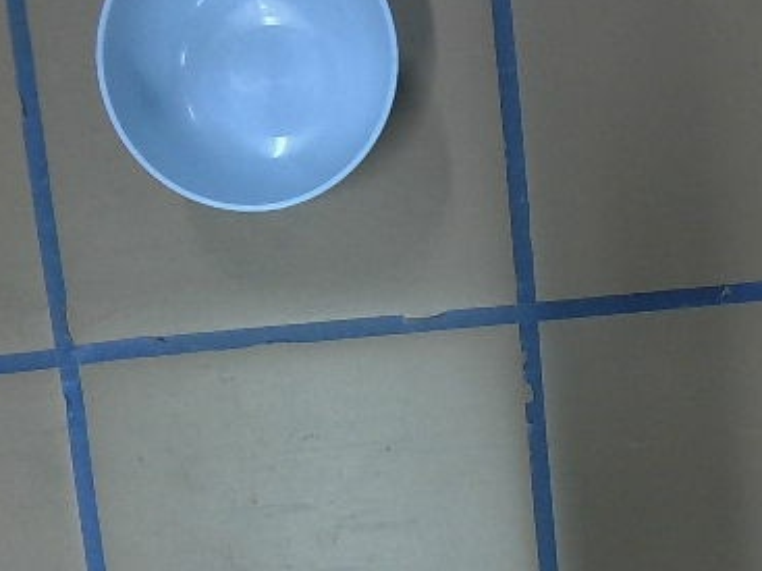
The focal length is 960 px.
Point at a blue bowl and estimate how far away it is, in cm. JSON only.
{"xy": [248, 55], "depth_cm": 47.2}
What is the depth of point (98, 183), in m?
0.493
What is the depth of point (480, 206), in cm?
49.2
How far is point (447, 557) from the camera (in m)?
0.515
